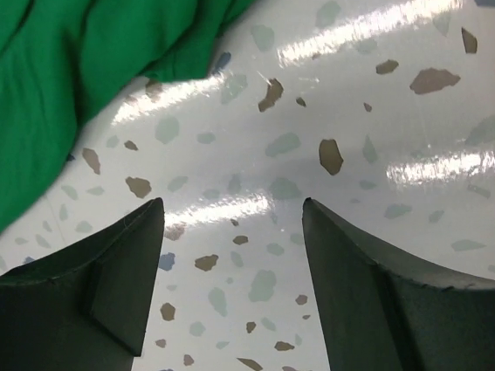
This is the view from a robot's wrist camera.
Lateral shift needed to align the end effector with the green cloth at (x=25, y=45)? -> left by 5.2 in
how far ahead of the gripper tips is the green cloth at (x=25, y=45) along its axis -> 4.5 in
